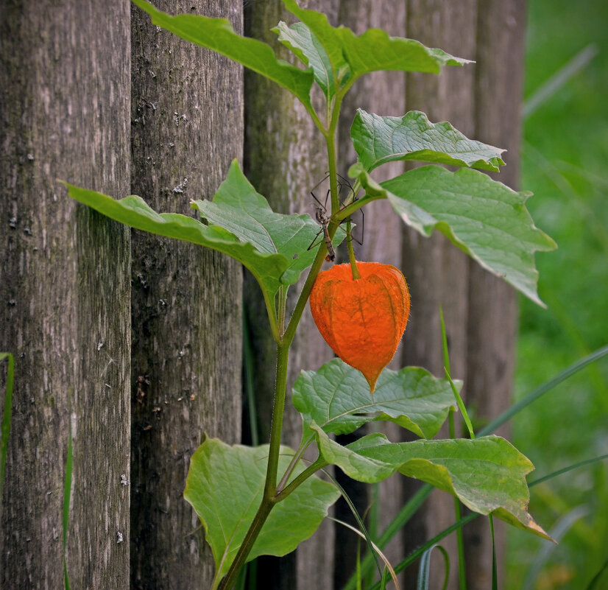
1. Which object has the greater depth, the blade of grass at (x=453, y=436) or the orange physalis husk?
The blade of grass is farther.
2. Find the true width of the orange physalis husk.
Around 3.9 centimetres, I'd say.
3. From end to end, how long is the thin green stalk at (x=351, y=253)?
2.6 centimetres end to end.
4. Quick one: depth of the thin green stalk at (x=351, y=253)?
Roughly 41.5 centimetres from the viewpoint.
